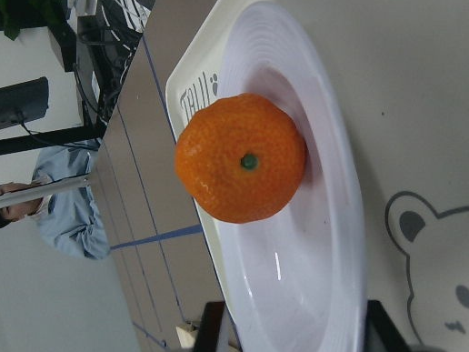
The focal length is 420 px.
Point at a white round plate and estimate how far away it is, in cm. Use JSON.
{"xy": [295, 263], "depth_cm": 27.9}
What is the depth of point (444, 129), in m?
0.174
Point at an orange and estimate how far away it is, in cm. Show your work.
Position in the image: (241, 149)
Edge pixels: (210, 105), (274, 214)
Apparent span = √((274 − 210)² + (214 − 105)²) = 126 px
Physical span ≈ 6.9 cm
Distance from the camera = focal length × physical span ÷ apparent span = 420 × 6.9 ÷ 126 = 23.0 cm
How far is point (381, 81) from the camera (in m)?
0.196
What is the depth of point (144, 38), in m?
0.484
